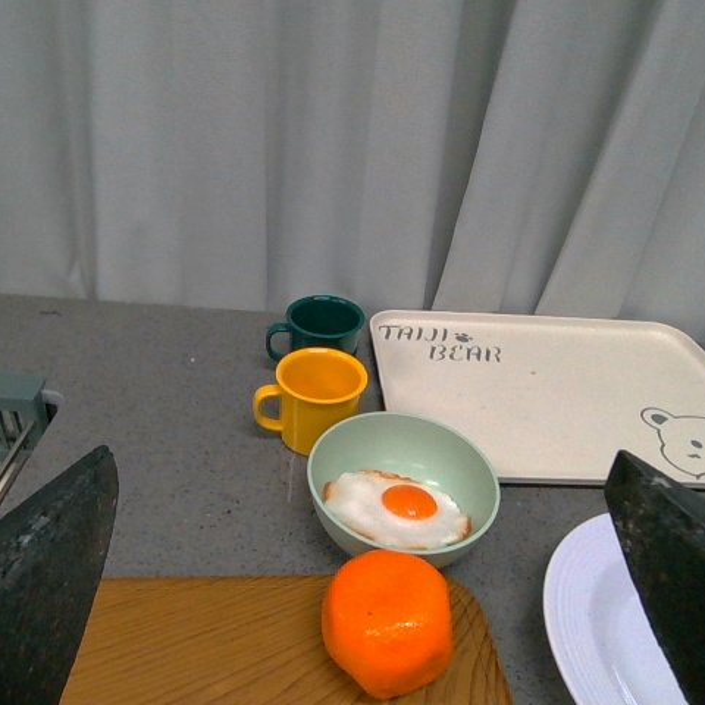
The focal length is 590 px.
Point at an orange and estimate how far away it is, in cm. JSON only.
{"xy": [387, 601], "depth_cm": 31.2}
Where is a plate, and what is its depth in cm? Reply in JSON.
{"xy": [605, 649], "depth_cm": 34.8}
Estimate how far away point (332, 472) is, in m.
0.444
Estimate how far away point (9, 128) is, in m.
0.600
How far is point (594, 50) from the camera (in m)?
0.549
